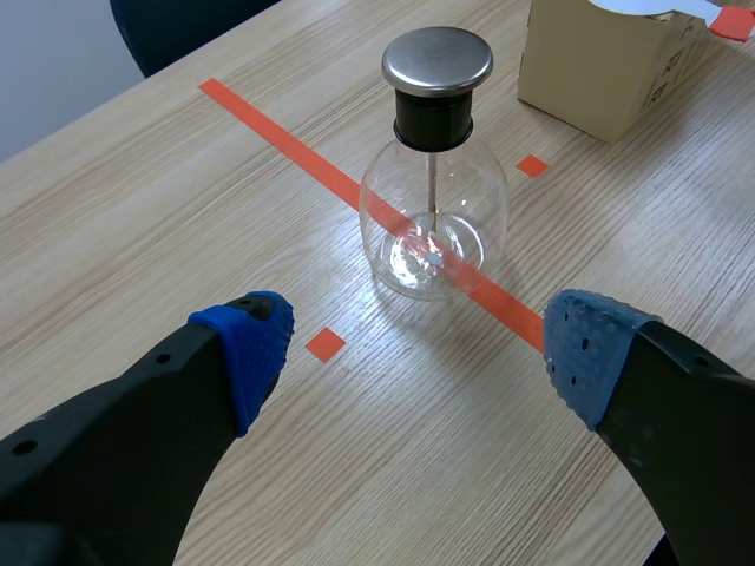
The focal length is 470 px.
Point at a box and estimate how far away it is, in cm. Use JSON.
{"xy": [598, 67], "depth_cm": 33.6}
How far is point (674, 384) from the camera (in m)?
0.08
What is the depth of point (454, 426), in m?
0.27
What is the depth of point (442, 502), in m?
0.25
